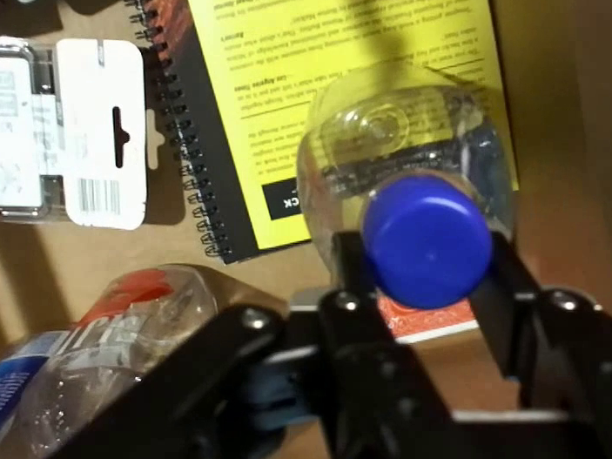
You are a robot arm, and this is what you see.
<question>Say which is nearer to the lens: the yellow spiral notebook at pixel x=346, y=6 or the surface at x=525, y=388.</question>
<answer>the surface at x=525, y=388</answer>
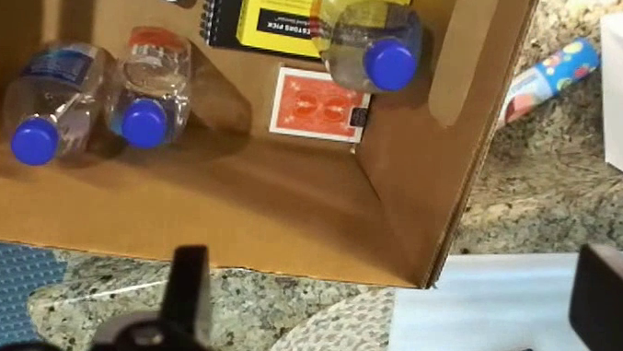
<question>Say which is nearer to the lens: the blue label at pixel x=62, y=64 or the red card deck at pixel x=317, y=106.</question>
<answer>the blue label</answer>
